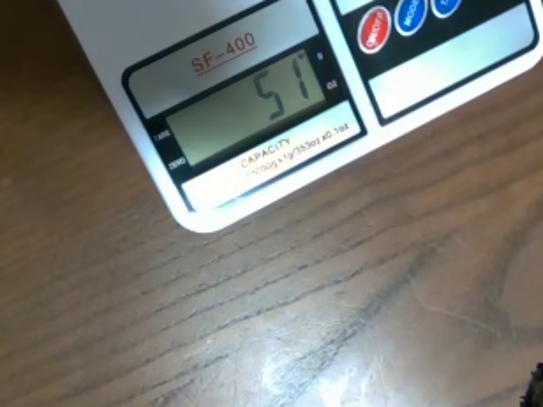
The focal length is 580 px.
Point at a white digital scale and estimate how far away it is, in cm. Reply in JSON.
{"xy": [297, 18], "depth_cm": 18.7}
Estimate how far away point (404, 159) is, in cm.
22.0
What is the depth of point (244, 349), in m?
0.220
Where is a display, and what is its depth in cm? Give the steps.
Position in the image: (242, 110)
Edge pixels: (178, 141), (312, 74)
Apparent size = √((312 - 178)² + (141 - 74)²) = 150 px
Real size ≈ 5.0 cm
Distance = focal length × real size / apparent size = 580 × 5.0 / 150 = 19.3 cm
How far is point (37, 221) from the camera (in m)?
0.203
